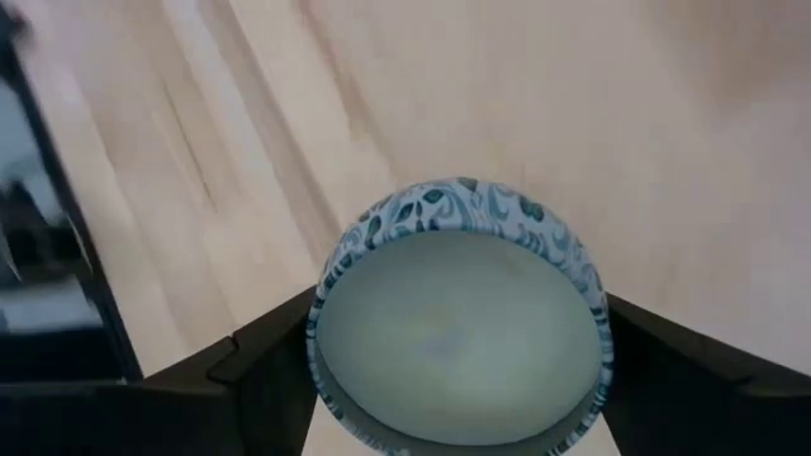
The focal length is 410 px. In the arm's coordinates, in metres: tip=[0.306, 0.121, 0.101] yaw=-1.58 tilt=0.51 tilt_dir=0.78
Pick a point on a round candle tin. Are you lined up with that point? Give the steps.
Round candle tin: pixel (459, 336)
Going straight down, the gripper lands at: (504, 267)
Gap right in the picture: about 0.007 m (measured in the arm's xy plane; from this camera angle, the point appears left of the landing spot)
Gap up in the picture: about -0.006 m
Picture right, in the arm's axes = (cos(yaw), sin(yaw)) = (cos(-1.58), sin(-1.58)) = (-0.009, -1.000)
Picture up, in the arm's axes = (-sin(yaw), cos(yaw)) = (1.000, -0.009)
Move = gap right * picture right + gap up * picture up = 0.007 * (-0.009, -1.000) + (-0.006) * (1.000, -0.009) = (-0.006, -0.007) m
New position = tip + move = (0.306, 0.121) + (-0.006, -0.007) = (0.300, 0.114) m
Distance to move = sqrt((-0.006)^2 + (-0.007)^2) = 0.009 m
Lined up (within 0.02 m)? 0.009 < 0.02, so yes
